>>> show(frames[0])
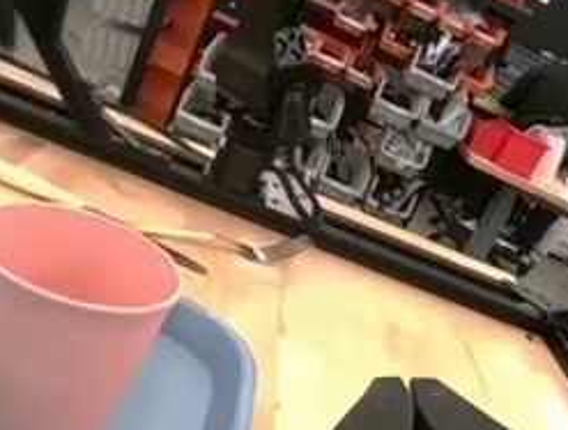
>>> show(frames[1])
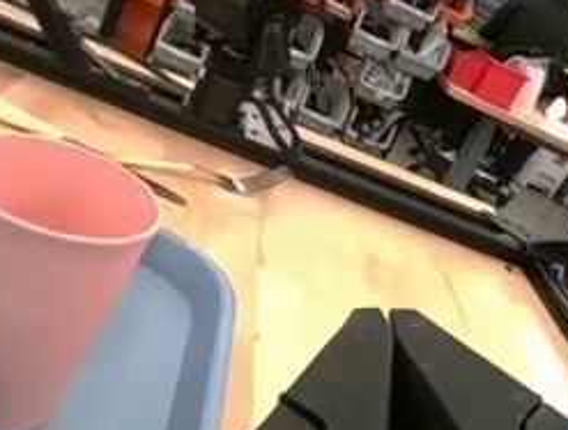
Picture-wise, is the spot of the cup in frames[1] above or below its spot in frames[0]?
above
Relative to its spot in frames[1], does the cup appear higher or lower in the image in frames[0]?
lower
